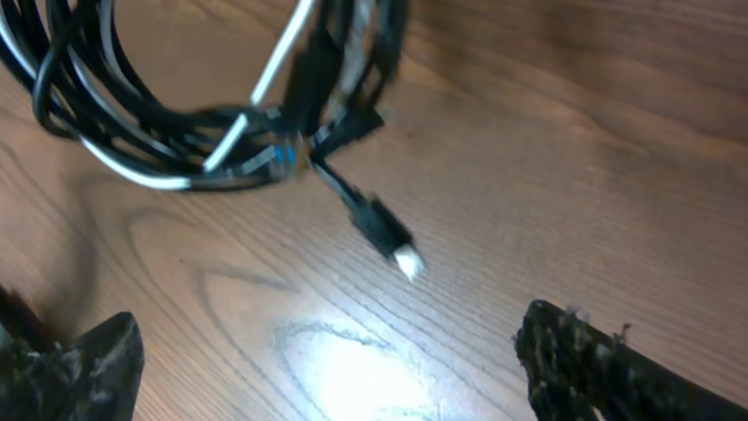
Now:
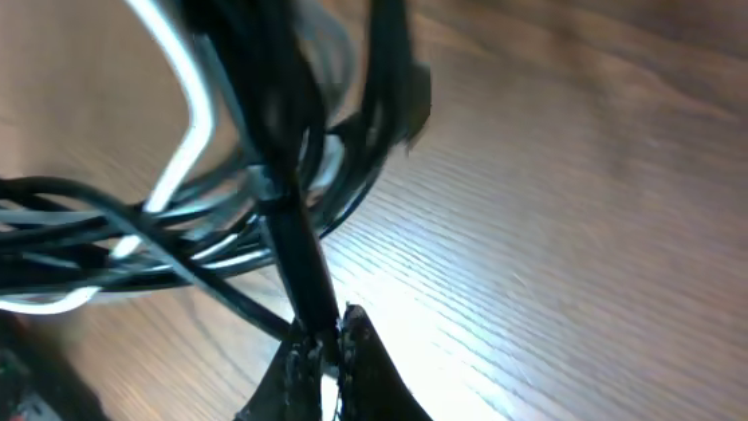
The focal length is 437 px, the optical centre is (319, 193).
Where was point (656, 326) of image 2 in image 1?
[592, 311]
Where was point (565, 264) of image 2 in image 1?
[524, 262]
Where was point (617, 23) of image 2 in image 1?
[565, 80]
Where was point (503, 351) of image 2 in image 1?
[473, 334]
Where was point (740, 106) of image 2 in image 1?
[649, 145]
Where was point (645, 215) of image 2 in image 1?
[584, 223]
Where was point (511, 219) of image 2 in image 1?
[483, 225]
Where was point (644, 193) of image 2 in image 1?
[583, 207]
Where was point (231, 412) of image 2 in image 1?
[231, 394]
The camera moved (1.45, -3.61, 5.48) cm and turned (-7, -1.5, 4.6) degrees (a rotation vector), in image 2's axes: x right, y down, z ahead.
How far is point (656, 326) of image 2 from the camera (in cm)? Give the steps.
Same point in image 1: (592, 311)
Lens distortion: small
Without the rotation = (592, 311) rotated by (7, 1.5, -4.6) degrees = (608, 234)
Shift in y = 234 - 326 = -92 px
Pixels from centre = 234 - 193 = 41 px
Depth = (focal length × move down - pixels from centre × move ahead) / shift = (437 × (-3.61) - 41 × 5.48) / (-92) = (-1577.57 - 224.68) / (-92) = -1802.25 / (-92) = 19.6 cm
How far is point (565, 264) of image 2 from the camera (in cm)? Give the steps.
Same point in image 1: (524, 262)
Lens distortion: small
Without the rotation = (524, 262) rotated by (7, 1.5, -4.6) degrees = (539, 192)
Shift in y = 192 - 264 = -72 px
Pixels from centre = 192 - 193 = -1 px
Depth = (focal length × move down - pixels from centre × move ahead) / shift = (437 × (-3.61) - (-1) × 5.48) / (-72) = (-1577.57 - (-5.48)) / (-72) = -1572.09 / (-72) = 21.8 cm
